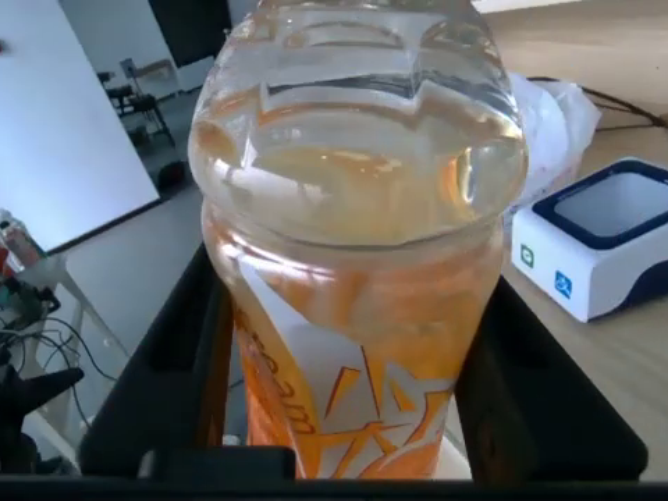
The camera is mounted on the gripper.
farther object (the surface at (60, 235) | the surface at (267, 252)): The surface at (60, 235).
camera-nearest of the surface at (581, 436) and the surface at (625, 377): The surface at (581, 436).
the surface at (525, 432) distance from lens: 7.4 cm.
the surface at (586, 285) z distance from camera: 32.6 cm.
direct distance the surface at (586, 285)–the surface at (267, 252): 30.7 cm.
